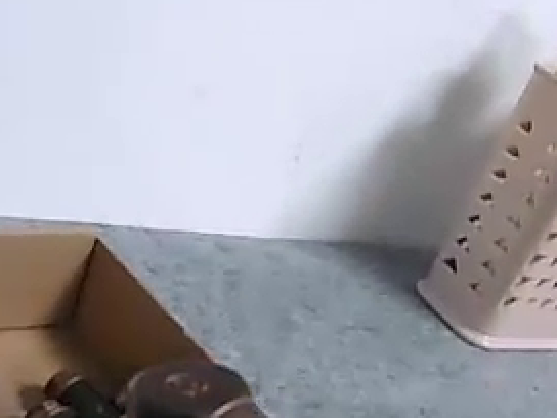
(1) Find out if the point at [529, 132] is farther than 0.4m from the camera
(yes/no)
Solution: Yes.
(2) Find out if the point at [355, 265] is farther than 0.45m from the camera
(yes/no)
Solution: Yes.
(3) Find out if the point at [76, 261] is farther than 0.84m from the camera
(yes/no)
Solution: No.
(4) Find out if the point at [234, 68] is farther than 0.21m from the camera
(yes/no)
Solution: Yes.
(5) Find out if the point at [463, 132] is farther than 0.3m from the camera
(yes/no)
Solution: Yes.
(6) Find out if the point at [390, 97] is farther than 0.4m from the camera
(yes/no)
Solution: Yes.
